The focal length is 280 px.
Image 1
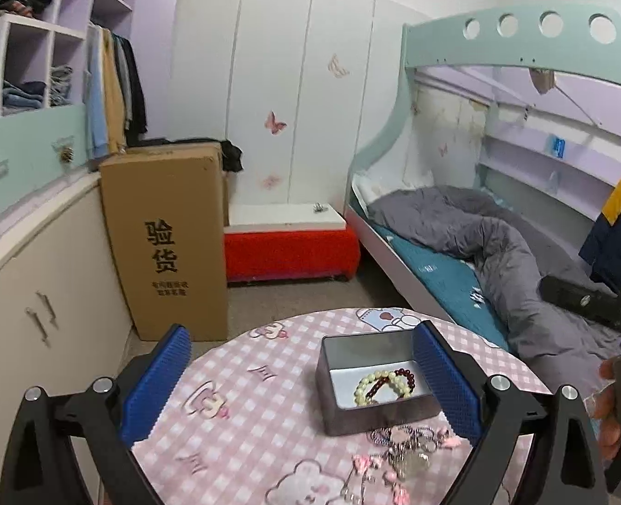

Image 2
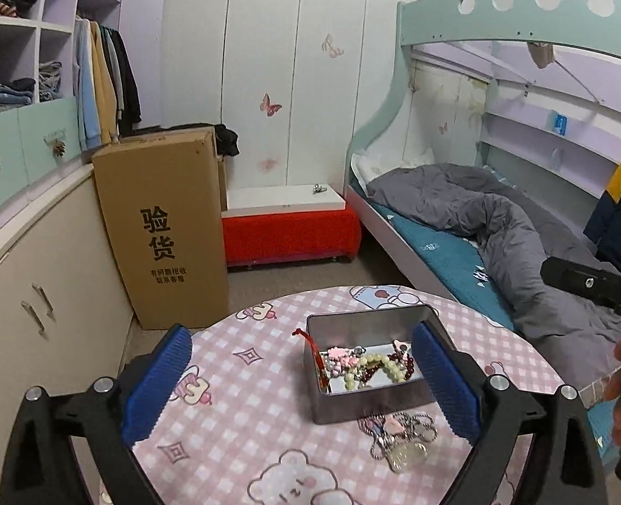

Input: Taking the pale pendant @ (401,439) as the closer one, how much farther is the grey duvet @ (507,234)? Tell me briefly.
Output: Depth difference is 66.7 cm.
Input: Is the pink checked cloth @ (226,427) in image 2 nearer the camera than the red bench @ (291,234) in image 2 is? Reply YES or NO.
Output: YES.
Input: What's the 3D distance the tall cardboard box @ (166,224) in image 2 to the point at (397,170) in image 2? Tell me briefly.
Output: Looks like 127.2 cm.
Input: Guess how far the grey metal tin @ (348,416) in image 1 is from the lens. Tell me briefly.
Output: Roughly 23.1 cm.
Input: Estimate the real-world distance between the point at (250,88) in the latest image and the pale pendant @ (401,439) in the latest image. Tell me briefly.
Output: 161.9 cm or so.
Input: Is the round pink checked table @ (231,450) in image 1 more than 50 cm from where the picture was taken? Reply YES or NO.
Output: NO.
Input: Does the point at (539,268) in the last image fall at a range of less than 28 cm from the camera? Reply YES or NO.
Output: NO.
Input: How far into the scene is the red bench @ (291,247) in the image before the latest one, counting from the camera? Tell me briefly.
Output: I'd estimate 150.2 cm.
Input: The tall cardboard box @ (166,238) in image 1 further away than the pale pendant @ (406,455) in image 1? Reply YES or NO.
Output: YES.
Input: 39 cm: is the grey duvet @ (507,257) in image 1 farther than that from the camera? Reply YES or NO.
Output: YES.
